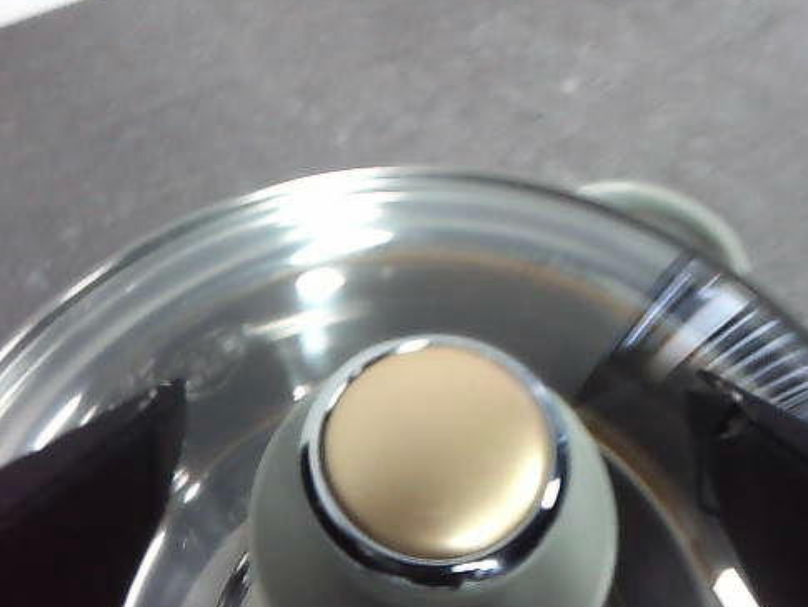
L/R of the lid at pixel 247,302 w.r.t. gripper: left
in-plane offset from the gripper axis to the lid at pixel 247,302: left by 5.8 cm and down by 2.4 cm
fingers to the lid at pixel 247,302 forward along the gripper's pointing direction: 9.3 cm
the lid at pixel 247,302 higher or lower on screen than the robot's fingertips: higher
